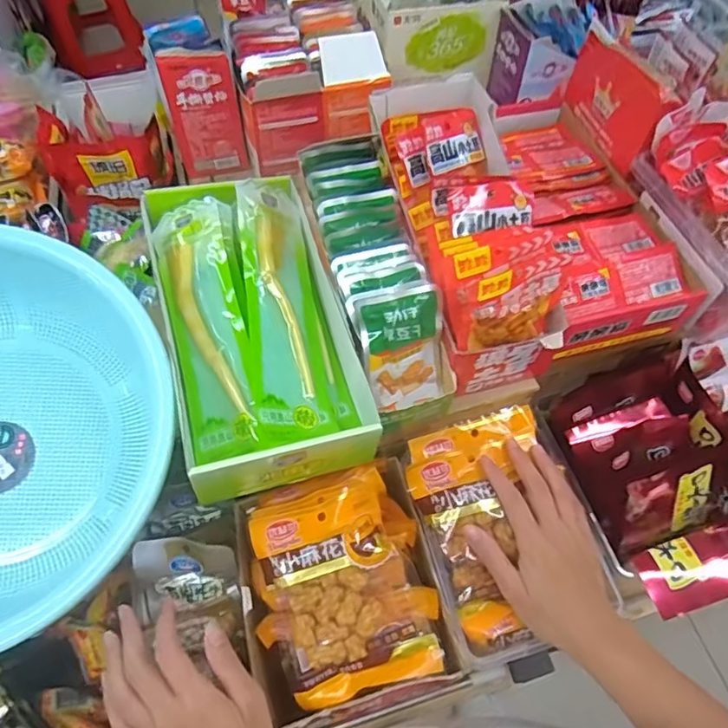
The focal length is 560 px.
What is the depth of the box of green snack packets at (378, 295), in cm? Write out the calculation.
Edge pixels: (335, 140), (426, 408)
Physical size ≈ 24.3 cm
Apparent size = √((426 - 335)² + (408 - 140)²) = 283 px
Distance from the camera = focal length · physical size / apparent size = 560 · 24.3 / 283 = 48.1 cm
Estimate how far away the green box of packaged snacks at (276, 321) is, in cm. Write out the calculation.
Edge pixels: (216, 183), (291, 483)
Physical size ≈ 27.5 cm
Apparent size = √((291 - 216)² + (483 - 183)²) = 309 px
Distance from the camera = focal length · physical size / apparent size = 560 · 27.5 / 309 = 49.8 cm
